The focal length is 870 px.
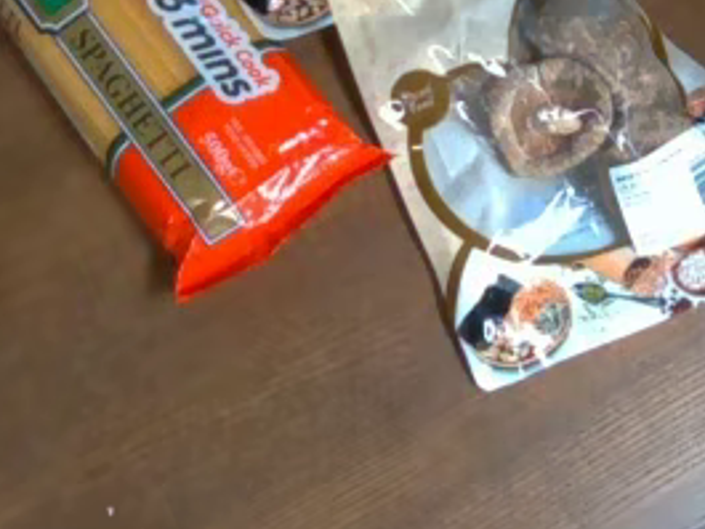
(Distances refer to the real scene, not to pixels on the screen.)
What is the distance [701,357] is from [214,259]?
0.20m

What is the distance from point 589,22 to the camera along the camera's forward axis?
13.00 inches

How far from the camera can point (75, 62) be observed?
338 mm

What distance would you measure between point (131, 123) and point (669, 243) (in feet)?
0.71

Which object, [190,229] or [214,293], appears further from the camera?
[214,293]

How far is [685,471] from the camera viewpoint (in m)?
0.34

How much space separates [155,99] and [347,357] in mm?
124

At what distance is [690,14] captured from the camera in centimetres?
37.7

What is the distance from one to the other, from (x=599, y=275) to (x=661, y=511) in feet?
0.32

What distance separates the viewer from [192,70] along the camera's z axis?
33.4cm

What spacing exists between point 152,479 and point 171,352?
0.05 metres

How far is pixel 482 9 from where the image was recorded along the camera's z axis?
0.34 meters

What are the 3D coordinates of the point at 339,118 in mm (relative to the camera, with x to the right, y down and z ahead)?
(-5, -58, 344)

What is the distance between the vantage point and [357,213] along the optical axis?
1.178ft

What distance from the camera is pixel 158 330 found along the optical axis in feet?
1.15

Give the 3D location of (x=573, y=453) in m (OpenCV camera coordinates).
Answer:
(0.089, 0.076, 0.341)

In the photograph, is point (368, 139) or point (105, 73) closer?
point (105, 73)

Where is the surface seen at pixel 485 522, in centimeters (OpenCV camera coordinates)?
(5.3, 10.2, 33.7)

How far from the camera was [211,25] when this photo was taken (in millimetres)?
339

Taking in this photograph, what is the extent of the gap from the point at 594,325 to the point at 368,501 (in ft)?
0.38
